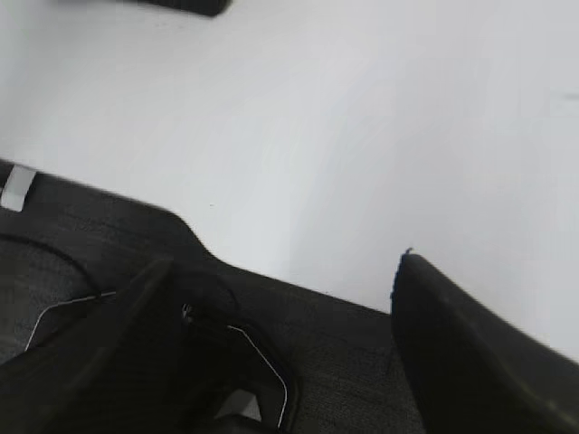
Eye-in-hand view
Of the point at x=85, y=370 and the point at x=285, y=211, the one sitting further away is the point at x=285, y=211.
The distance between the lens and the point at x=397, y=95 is 32.3cm.
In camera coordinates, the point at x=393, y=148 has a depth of 31.4cm.
